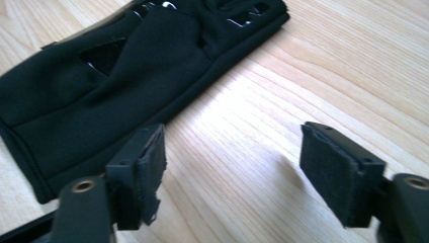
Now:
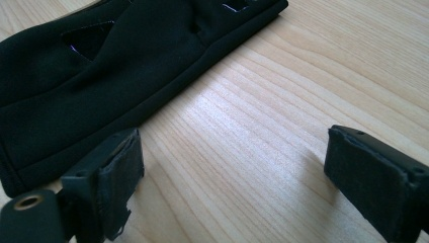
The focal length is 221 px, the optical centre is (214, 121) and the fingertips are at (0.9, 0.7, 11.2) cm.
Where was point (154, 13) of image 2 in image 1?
[163, 30]
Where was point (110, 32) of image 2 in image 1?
[124, 50]
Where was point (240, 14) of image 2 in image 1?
[244, 29]
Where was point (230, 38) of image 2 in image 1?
[234, 52]
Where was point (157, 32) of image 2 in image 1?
[166, 48]
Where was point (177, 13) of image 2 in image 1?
[185, 29]
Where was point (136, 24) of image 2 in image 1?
[147, 41]
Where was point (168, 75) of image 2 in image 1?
[177, 89]
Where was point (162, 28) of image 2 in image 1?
[171, 44]
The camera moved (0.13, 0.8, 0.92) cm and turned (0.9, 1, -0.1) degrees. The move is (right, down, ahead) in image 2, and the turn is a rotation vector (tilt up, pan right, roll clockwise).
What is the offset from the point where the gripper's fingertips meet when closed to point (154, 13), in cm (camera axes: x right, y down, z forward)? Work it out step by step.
Same point in image 1: (163, 30)
Lens distortion: small
With the camera's turn undone = (163, 30) rotated by (-0.9, -1, 0.1) degrees = (159, 34)
Disparity in y = 34 − 13 = 21 px
Pixels from centre = 34 − 121 = -87 px
Depth = (focal length × move down − pixels from centre × move ahead) ÷ disparity = (221 × 0.8 − (-87) × 0.92) ÷ 21 = (176.8 − (-80.04)) ÷ 21 = 256.84 ÷ 21 = 12.2 cm
Right of the camera = (x − centre x) × depth ÷ focal length = (154 − 214) × 12.2 ÷ 221 = -3.3 cm
Down from the camera = (y − centre y) × depth ÷ focal length = (13 − 121) × 12.2 ÷ 221 = -6.0 cm
From the fingertips = (right, down, depth) − fingertips = (-3.3, -6.0, 12.2) − (0.9, 0.7, 11.2) = (-4.2, -6.7, 1.0) cm
Is that point where the fingertips would close? no
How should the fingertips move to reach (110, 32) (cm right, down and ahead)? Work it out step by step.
Same point in image 1: (124, 50)
Lens distortion: small
With the camera's turn undone = (124, 50) rotated by (-0.9, -1, 0.1) degrees = (120, 53)
Disparity in y = 53 − 32 = 21 px
Pixels from centre = 53 − 121 = -68 px
Depth = (focal length × move down − pixels from centre × move ahead) ÷ disparity = (221 × 0.8 − (-68) × 0.92) ÷ 21 = (176.8 − (-62.56)) ÷ 21 = 239.36 ÷ 21 = 11.4 cm
Right of the camera = (x − centre x) × depth ÷ focal length = (110 − 214) × 11.4 ÷ 221 = -5.4 cm
Down from the camera = (y − centre y) × depth ÷ focal length = (32 − 121) × 11.4 ÷ 221 = -4.6 cm
From the fingertips = (right, down, depth) − fingertips = (-5.4, -4.6, 11.4) − (0.9, 0.7, 11.2) = (-6.3, -5.3, 0.2) cm
Is that point where the fingertips would close? no
